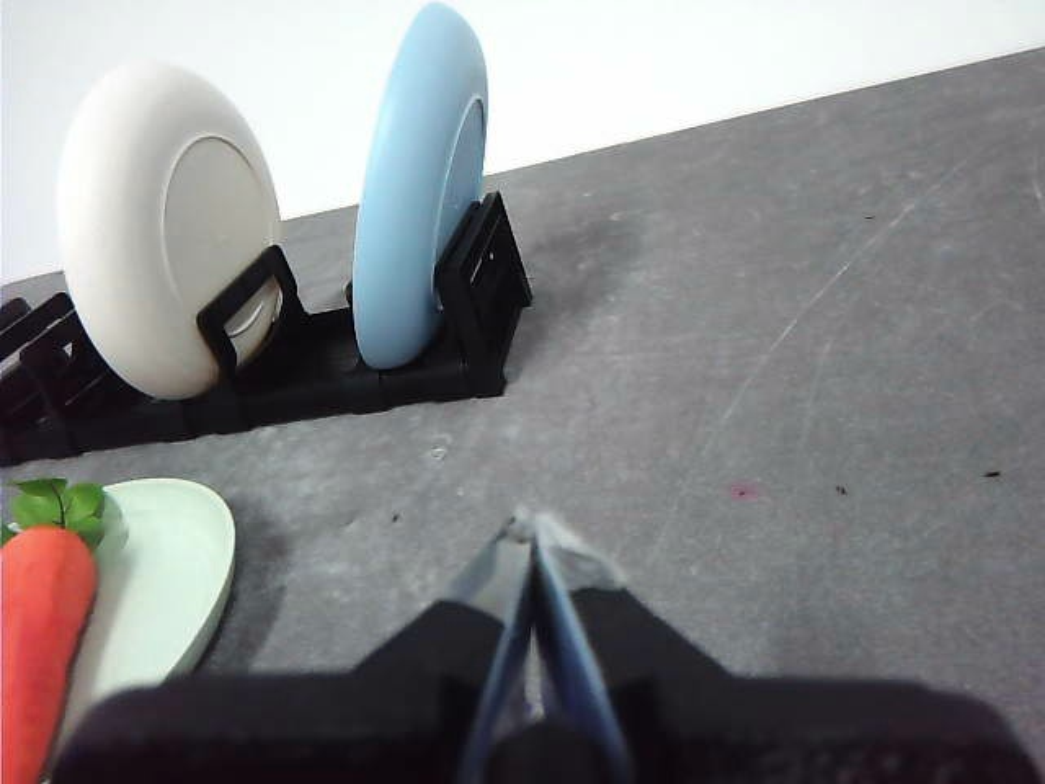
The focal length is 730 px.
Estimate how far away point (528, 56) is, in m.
0.696
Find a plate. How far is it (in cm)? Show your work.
Pixel: (168, 208)
Edges: (100, 351), (215, 89)
Apparent size = √((215 − 100)² + (351 − 89)²) = 286 px
Physical size ≈ 16.8 cm
Depth = focal length × physical size / apparent size = 730 × 16.8 / 286 = 42.9 cm
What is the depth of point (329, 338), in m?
0.514
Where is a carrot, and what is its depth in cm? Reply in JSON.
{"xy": [49, 580], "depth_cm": 32.1}
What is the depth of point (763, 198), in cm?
53.0
